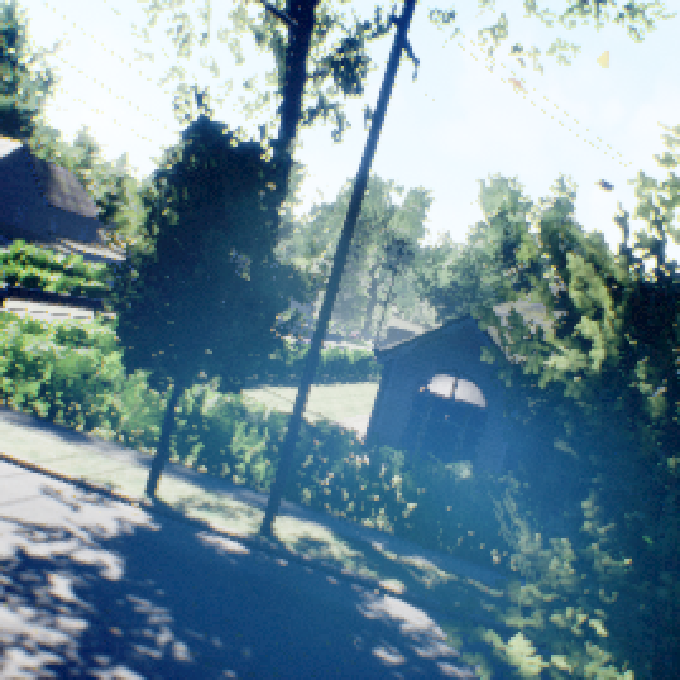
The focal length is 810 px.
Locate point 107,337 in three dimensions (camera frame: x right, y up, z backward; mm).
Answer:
(-7426, 46, -26578)

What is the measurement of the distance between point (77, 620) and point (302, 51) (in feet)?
48.5

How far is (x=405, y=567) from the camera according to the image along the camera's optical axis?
1460 cm

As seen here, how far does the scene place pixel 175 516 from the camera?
1432 cm

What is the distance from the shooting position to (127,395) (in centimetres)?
1826

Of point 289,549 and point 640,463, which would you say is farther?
point 289,549

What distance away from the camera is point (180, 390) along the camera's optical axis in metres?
15.1

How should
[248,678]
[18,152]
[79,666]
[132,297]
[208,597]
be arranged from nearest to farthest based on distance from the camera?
[79,666]
[248,678]
[208,597]
[132,297]
[18,152]

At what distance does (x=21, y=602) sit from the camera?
961 cm

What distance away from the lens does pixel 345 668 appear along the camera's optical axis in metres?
10.0

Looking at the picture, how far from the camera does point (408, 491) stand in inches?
650

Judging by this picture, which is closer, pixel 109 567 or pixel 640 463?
pixel 640 463

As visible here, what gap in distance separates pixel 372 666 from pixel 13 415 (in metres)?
11.5

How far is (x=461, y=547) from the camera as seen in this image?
56.5 ft

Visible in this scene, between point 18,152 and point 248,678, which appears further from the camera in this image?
point 18,152

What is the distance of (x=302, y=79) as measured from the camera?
20185mm

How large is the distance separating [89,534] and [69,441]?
5462 millimetres

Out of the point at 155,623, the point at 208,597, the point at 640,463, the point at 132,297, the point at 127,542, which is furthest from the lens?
the point at 132,297

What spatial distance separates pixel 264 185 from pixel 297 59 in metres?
6.46

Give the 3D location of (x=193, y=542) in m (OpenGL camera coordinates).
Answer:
(-2.36, -3.33, -13.37)

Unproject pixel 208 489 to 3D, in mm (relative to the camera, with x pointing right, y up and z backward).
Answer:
(-2615, -3041, -16534)

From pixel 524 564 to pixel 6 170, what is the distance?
77.3 metres

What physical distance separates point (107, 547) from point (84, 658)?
3.55 metres
